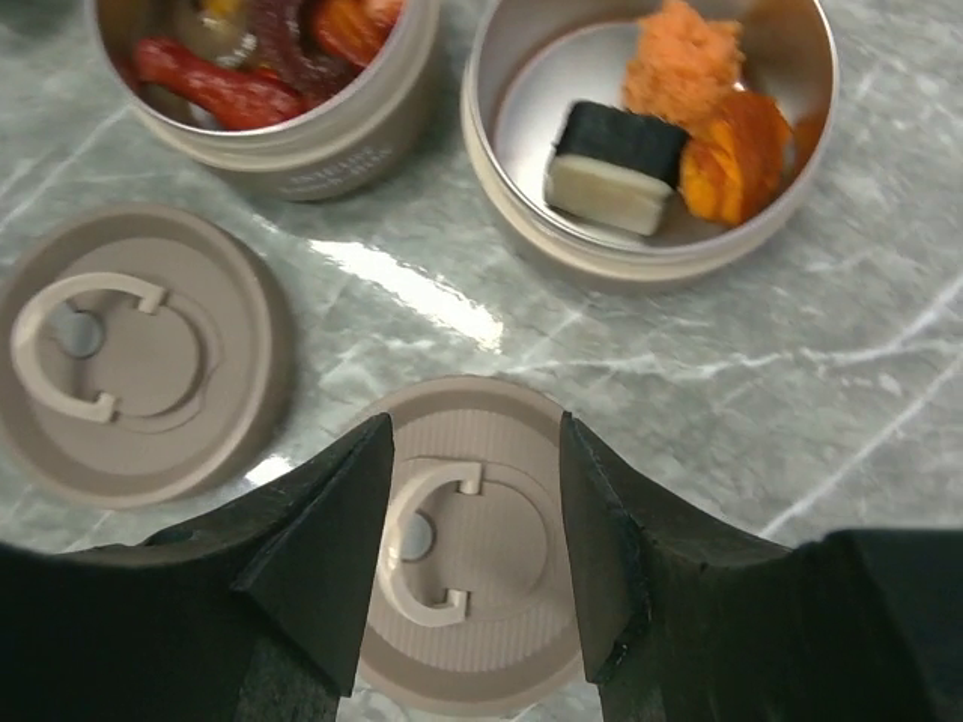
- What horizontal direction, left or right, takes the food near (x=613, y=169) to the lid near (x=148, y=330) in this picture?
- Left
- Image question: is the food up or down from the lid?
- Up
